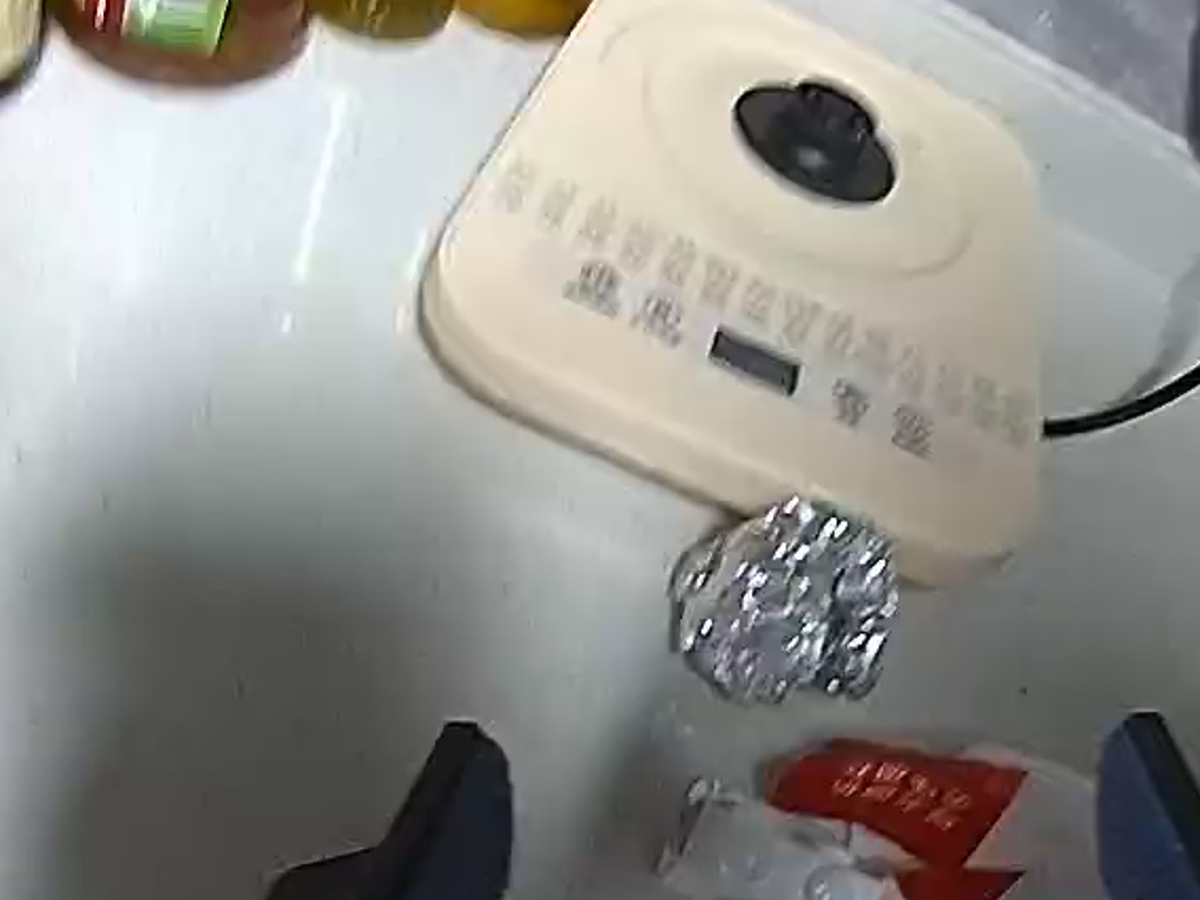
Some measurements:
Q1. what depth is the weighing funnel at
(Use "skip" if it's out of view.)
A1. skip

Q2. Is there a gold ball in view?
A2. no

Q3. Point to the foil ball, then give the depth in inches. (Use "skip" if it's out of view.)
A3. (789, 598), 11.2 inches

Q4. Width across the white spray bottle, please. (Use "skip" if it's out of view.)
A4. skip

